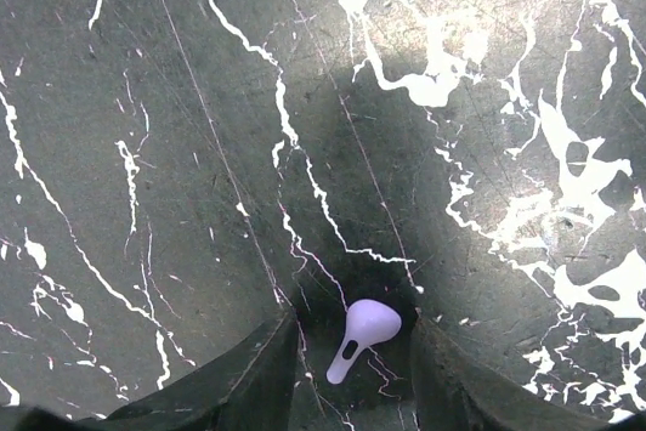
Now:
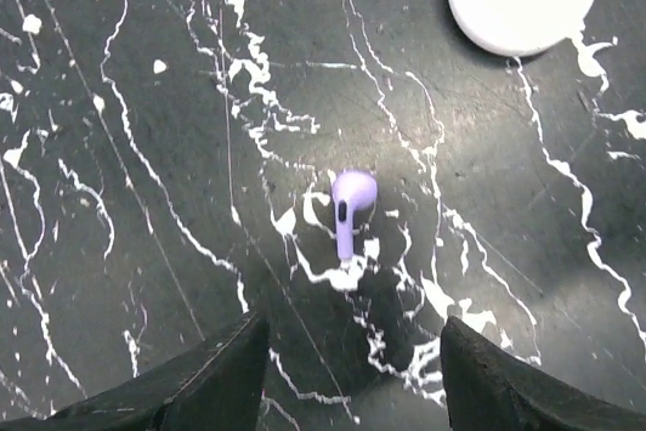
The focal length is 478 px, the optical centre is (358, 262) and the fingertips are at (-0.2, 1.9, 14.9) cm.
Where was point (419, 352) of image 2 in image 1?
[516, 209]
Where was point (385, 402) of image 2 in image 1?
[461, 269]
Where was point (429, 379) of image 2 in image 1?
[524, 245]
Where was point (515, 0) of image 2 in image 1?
out of view
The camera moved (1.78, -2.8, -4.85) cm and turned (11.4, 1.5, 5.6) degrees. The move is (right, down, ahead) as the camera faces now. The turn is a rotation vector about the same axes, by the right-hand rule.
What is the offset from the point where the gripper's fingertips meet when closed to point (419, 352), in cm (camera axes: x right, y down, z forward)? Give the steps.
Match in image 1: (516, 209)
Lens distortion: small
With the camera's turn undone = (516, 209) rotated by (-11.4, -1.5, -5.6) degrees = (500, 290)
Parallax in x = 500 − 419 = 81 px
Pixels from centre = 500 − 358 = 142 px
Depth = (focal length × move right − pixels from centre × move ahead) ÷ parallax = (478 × 1.78 − 142 × (-4.85)) ÷ 81 = (850.84 − (-688.7)) ÷ 81 = 1539.54 ÷ 81 = 19.0 cm
Right of the camera = (x − centre x) × depth ÷ focal length = (419 − 358) × 19.0 ÷ 478 = 2.4 cm
Down from the camera = (y − centre y) × depth ÷ focal length = (352 − 262) × 19.0 ÷ 478 = 3.6 cm
Offset = (right, down, depth) − fingertips = (2.4, 3.6, 19.0) − (-0.2, 1.9, 14.9) = (2.6, 1.7, 4.1) cm
Between the fingers? no
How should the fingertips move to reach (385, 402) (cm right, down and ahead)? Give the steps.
Match in image 1: (461, 269)
Lens distortion: small
With the camera's turn undone = (461, 269) rotated by (-11.4, -1.5, -5.6) degrees = (455, 355)
Parallax in x = 455 − 385 = 70 px
Pixels from centre = 455 − 358 = 97 px
Depth = (focal length × move right − pixels from centre × move ahead) ÷ parallax = (478 × 1.78 − 97 × (-4.85)) ÷ 70 = (850.84 − (-470.45)) ÷ 70 = 1321.29 ÷ 70 = 18.9 cm
Right of the camera = (x − centre x) × depth ÷ focal length = (385 − 358) × 18.9 ÷ 478 = 1.1 cm
Down from the camera = (y − centre y) × depth ÷ focal length = (402 − 262) × 18.9 ÷ 478 = 5.5 cm
Offset = (right, down, depth) − fingertips = (1.1, 5.5, 18.9) − (-0.2, 1.9, 14.9) = (1.3, 3.6, 4.0) cm
Between the fingers? no
